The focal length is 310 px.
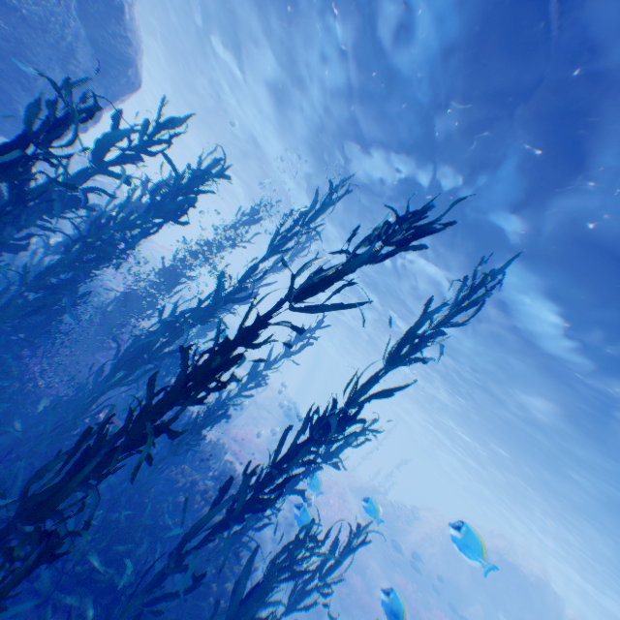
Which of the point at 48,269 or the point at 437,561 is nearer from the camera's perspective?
the point at 48,269

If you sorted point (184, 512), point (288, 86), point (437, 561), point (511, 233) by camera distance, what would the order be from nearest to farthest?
point (184, 512) < point (511, 233) < point (288, 86) < point (437, 561)

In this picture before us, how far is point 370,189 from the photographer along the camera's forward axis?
1369cm

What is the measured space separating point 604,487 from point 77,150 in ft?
98.4

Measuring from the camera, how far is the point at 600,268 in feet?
26.1

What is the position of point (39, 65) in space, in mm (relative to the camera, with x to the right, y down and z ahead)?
(-6520, -5890, 7465)

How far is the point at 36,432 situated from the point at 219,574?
4984 mm

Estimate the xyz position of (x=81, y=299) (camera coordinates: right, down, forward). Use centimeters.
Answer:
(-473, -21, 643)

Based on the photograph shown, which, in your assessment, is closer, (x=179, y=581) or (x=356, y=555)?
(x=179, y=581)

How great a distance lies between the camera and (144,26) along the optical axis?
2233 centimetres

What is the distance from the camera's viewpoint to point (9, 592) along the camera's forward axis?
2.77 m

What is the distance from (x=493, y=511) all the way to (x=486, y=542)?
911 inches

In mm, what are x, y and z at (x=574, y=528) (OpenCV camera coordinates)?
(18723, 15437, 21906)

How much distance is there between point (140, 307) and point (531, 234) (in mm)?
11240

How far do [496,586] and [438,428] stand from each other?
14.5 meters

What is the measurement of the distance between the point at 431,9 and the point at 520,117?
3171 mm

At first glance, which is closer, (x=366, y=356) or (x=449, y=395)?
(x=449, y=395)

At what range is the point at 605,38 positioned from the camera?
522 cm

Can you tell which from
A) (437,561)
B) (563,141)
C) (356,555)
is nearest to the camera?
(563,141)

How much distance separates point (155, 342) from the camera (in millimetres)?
6043

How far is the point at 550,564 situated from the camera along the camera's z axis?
1412 inches

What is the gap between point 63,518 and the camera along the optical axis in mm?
3088

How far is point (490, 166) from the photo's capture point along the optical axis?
8.43 metres
